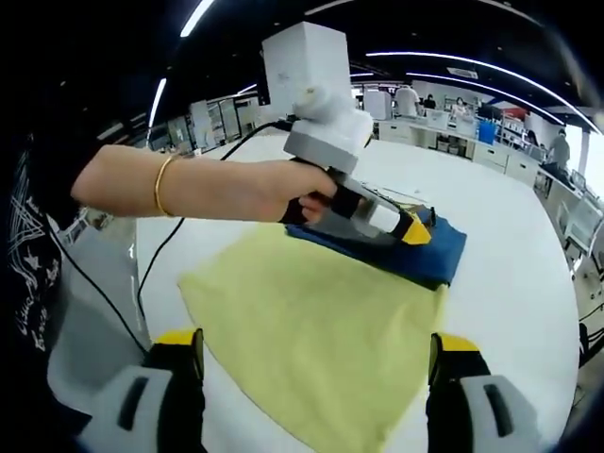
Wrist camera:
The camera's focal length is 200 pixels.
the spot at pixel x=324, y=293 camera range ... 9.8 inches
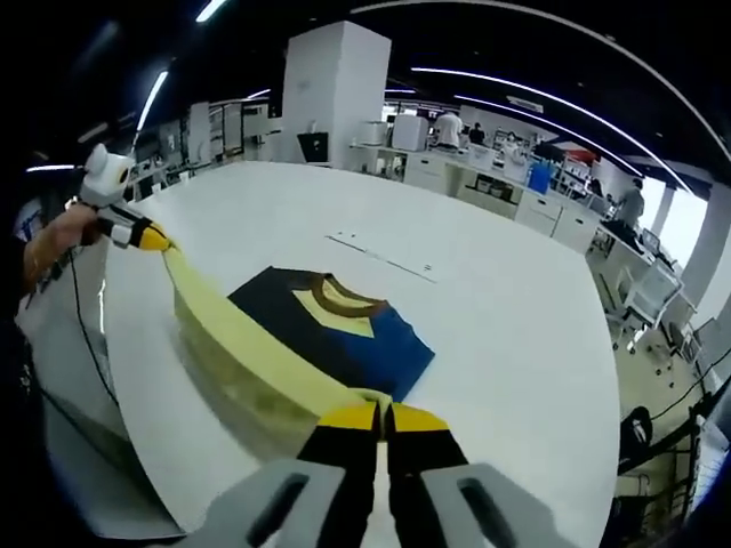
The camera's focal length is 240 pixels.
the spot at pixel x=446, y=316 camera range ... 15.3 inches
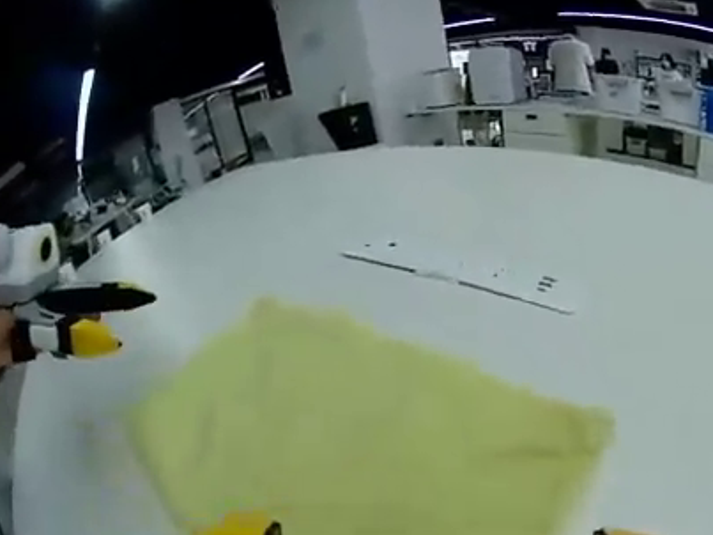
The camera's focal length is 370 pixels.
the spot at pixel x=462, y=45 camera range ... 209.7 inches
